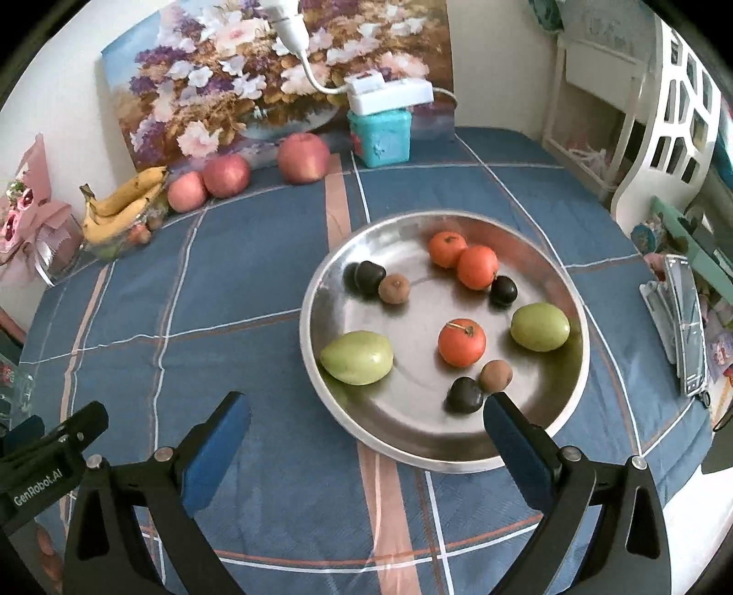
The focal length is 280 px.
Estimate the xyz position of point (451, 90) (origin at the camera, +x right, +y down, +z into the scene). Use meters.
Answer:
(0.142, -0.369, 0.338)

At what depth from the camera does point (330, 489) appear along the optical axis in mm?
166

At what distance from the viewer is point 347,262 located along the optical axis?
24.4 centimetres

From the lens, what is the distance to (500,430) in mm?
87

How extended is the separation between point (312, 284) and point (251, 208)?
202 mm

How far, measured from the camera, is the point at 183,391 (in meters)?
0.21

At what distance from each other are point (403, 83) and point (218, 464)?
433 millimetres

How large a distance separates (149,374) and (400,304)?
0.26 meters

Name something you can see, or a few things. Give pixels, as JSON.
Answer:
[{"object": "white chair", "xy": [669, 137]}, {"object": "round metal plate", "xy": [545, 425]}]

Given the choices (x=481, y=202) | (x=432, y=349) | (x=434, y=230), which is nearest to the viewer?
(x=432, y=349)

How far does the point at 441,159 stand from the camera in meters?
0.37

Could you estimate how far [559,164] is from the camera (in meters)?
0.37

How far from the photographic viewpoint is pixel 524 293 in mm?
231

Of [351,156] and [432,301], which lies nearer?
[432,301]

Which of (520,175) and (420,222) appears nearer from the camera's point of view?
(420,222)

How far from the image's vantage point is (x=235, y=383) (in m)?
0.21

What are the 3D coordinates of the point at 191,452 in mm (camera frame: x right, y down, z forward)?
(-51, 41, 64)

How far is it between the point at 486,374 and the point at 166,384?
11.03 inches
